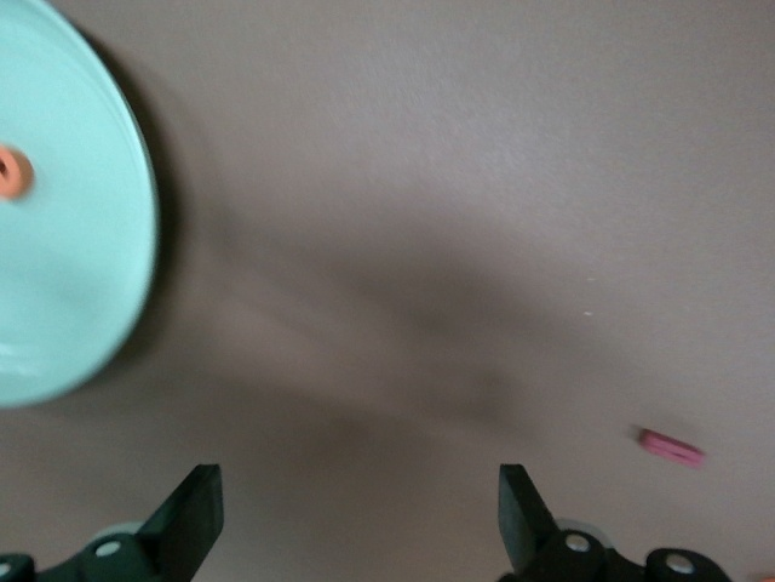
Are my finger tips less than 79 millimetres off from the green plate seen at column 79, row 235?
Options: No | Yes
No
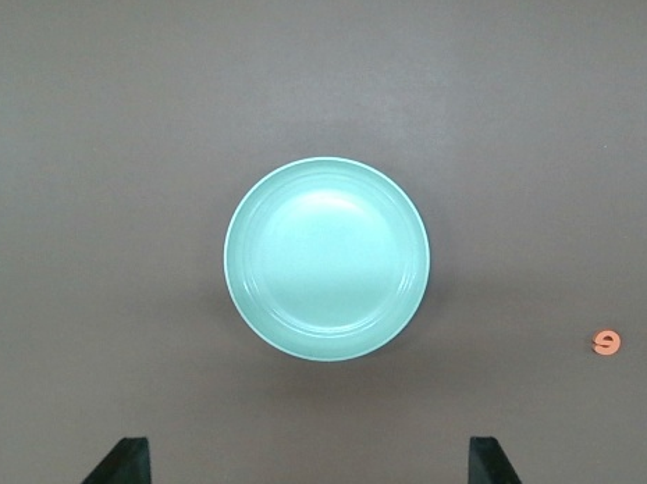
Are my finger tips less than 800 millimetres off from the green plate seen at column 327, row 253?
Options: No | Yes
Yes
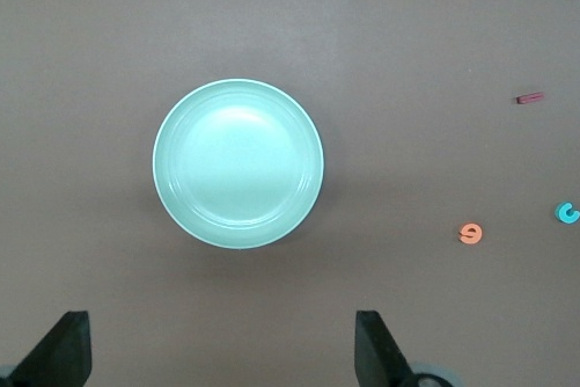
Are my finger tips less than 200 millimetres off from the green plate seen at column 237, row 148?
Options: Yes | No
No
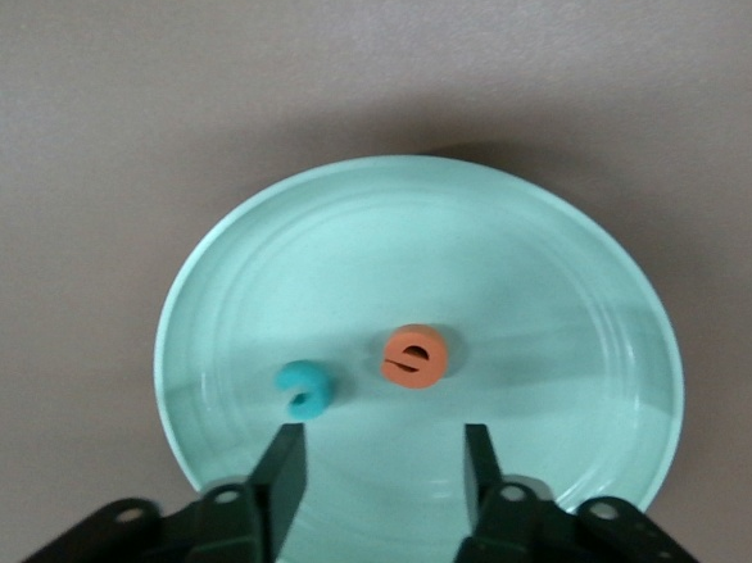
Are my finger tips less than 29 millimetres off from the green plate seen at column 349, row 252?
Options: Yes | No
No
